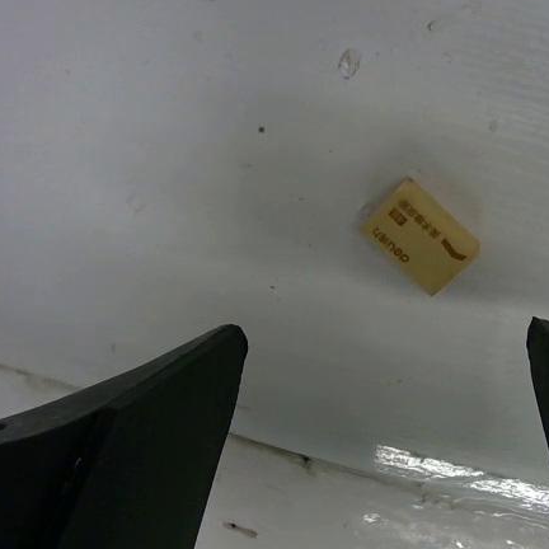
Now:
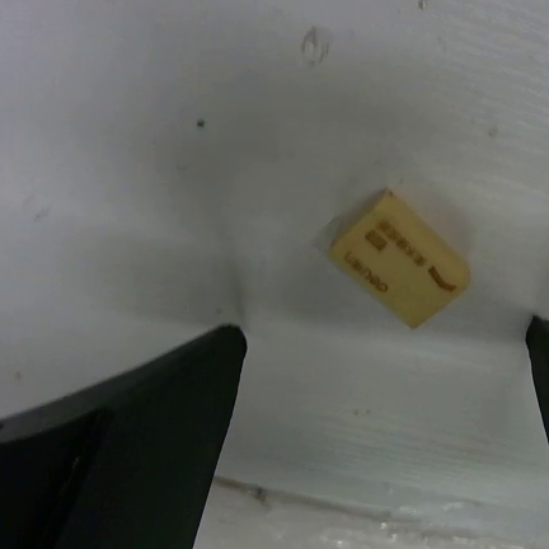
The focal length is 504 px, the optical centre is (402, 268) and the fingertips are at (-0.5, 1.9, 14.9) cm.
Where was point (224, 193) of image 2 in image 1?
[278, 185]
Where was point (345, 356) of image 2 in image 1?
[377, 326]
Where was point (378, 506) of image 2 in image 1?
[409, 477]
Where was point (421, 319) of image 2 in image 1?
[438, 286]
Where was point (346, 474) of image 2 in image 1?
[380, 445]
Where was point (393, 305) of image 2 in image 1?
[414, 274]
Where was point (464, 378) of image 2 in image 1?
[481, 345]
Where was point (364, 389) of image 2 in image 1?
[394, 358]
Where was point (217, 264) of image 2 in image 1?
[273, 243]
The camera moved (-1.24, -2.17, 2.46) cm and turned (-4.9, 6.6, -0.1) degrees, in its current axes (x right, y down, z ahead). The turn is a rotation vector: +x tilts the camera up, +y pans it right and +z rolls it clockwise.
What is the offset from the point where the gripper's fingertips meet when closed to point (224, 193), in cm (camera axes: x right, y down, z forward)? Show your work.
In image 1: (278, 185)
Lens distortion: small
Corrected for the turn = (278, 185) rotated by (4.9, -6.6, 0.1) degrees = (212, 136)
Parallax in y = 136 - 193 = -57 px
Pixels from centre = 136 - 268 = -132 px
Depth = (focal length · move down - pixels from centre · move ahead) / parallax = (504 · (-2.17) - (-132) · 2.46) / (-57) = (-1093.68 - (-324.72)) / (-57) = -768.96 / (-57) = 13.5 cm
Right of the camera = (x - centre x) · depth / focal length = (224 - 402) · 13.5 / 504 = -4.8 cm
Down from the camera = (y - centre y) · depth / focal length = (193 - 268) · 13.5 / 504 = -2.0 cm
Offset = (right, down, depth) - fingertips = (-4.8, -2.0, 13.5) - (-0.5, 1.9, 14.9) = (-4.3, -3.9, -1.4) cm
Would closing now pinch that exact spot? no
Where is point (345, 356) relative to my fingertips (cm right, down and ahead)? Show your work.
In image 1: (377, 326)
Lens distortion: small
Corrected for the turn = (377, 326) rotated by (4.9, -6.6, 0.1) degrees = (318, 283)
Parallax in y = 283 - 356 = -73 px
Pixels from centre = 283 - 268 = 15 px
Depth = (focal length · move down - pixels from centre · move ahead) / parallax = (504 · (-2.17) - 15 · 2.46) / (-73) = (-1093.68 - 36.9) / (-73) = -1130.58 / (-73) = 15.5 cm
Right of the camera = (x - centre x) · depth / focal length = (345 - 402) · 15.5 / 504 = -1.8 cm
Down from the camera = (y - centre y) · depth / focal length = (356 - 268) · 15.5 / 504 = 2.7 cm
Offset = (right, down, depth) - fingertips = (-1.8, 2.7, 15.5) - (-0.5, 1.9, 14.9) = (-1.3, 0.8, 0.6) cm
Would closing now pinch that exact spot? yes
